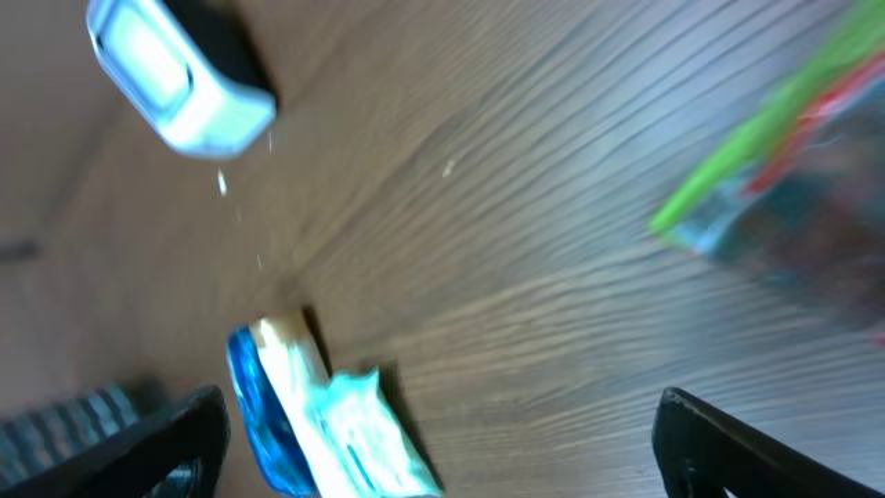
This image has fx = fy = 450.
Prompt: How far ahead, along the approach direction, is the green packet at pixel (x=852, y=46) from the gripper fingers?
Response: 137 mm.

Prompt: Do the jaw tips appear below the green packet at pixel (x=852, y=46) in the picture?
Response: Yes.

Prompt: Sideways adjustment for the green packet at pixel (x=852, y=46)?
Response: Right: 175 mm.

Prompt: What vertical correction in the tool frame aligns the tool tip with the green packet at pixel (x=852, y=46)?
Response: Up: 70 mm.

